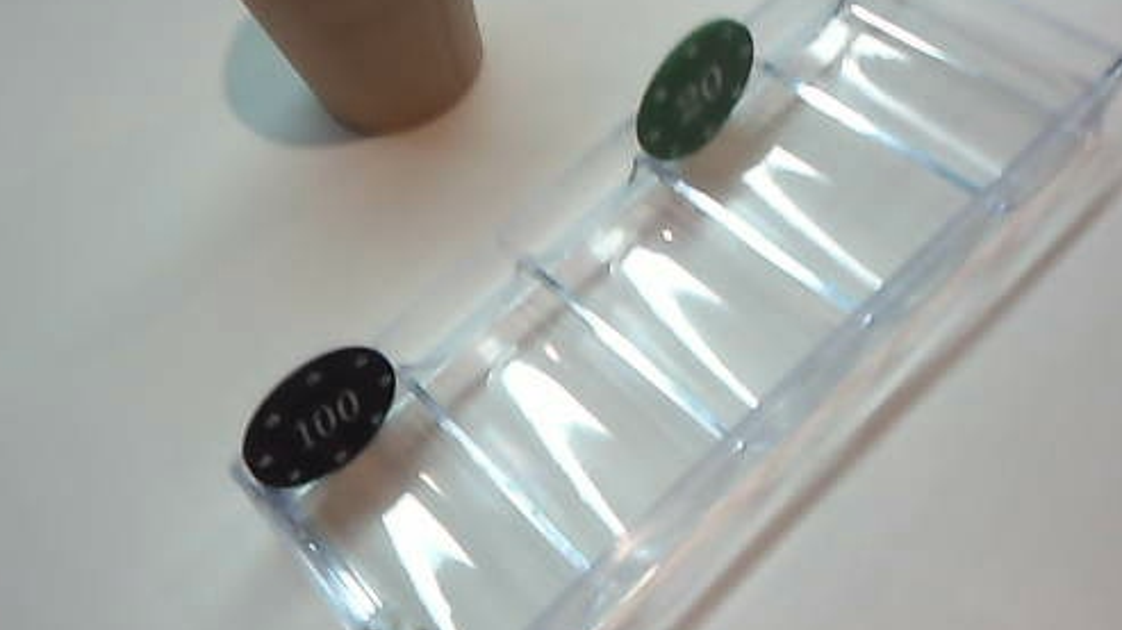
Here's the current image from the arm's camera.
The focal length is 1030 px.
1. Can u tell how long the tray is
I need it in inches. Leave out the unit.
8.8
